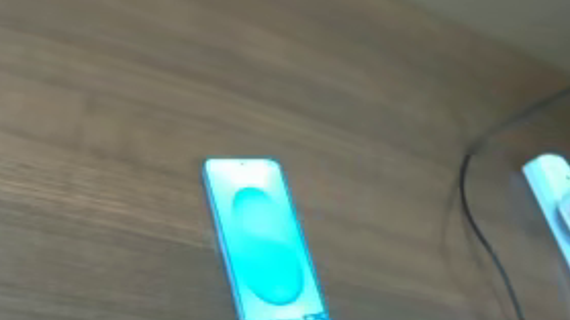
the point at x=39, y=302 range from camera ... 0.387 m
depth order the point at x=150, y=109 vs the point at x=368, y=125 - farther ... the point at x=368, y=125
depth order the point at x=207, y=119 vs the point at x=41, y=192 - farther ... the point at x=207, y=119
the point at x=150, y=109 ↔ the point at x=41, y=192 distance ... 0.117 m
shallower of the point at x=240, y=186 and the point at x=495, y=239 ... the point at x=240, y=186
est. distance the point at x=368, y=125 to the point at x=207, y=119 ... 0.177 m
